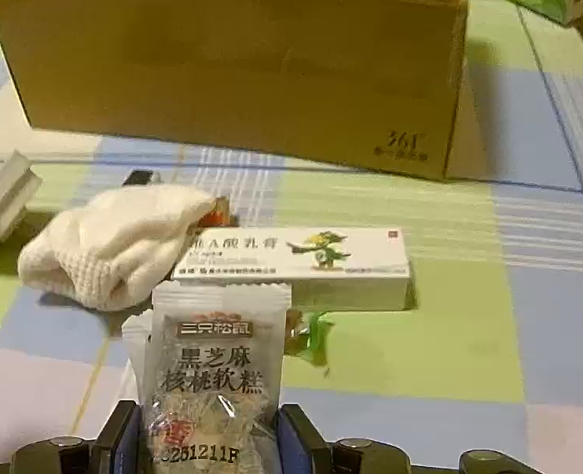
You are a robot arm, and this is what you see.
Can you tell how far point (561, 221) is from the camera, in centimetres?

roughly 37.4cm

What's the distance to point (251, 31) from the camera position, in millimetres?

roughly 350mm

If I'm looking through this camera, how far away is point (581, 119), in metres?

roughly 0.460m

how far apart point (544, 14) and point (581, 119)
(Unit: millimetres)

roughly 208mm

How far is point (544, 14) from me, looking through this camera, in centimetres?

roughly 59.7cm

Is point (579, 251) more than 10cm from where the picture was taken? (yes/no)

yes

